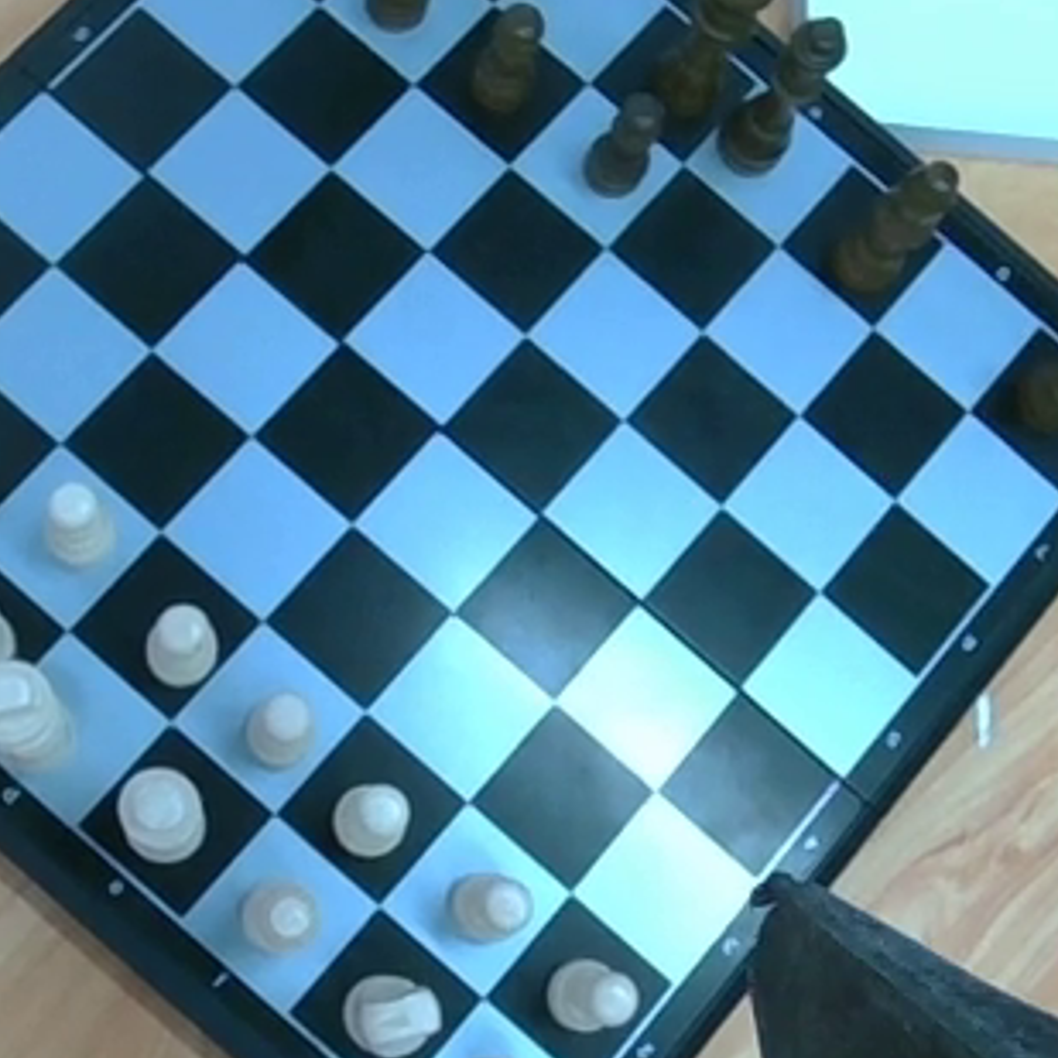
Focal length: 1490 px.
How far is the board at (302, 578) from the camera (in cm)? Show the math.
Real span ≈ 28.1 cm
Edges: (40, 882), (768, 40)
Span in pixels = sqrt((768 - 40)^2 + (882 - 40)^2) = 1113 px
Distance from the camera = focal length * real span / span in pixels = 1490 * 28.1 / 1113 = 37.6 cm
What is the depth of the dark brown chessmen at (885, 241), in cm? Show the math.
Real span ≈ 4.0 cm
Edges: (843, 288), (951, 169)
Span in pixels = sqrt((951 - 843)^2 + (288 - 169)^2) = 161 px
Distance from the camera = focal length * real span / span in pixels = 1490 * 4.0 / 161 = 37.0 cm
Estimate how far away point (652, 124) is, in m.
0.343
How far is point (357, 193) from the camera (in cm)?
36.2
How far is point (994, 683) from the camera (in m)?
0.377
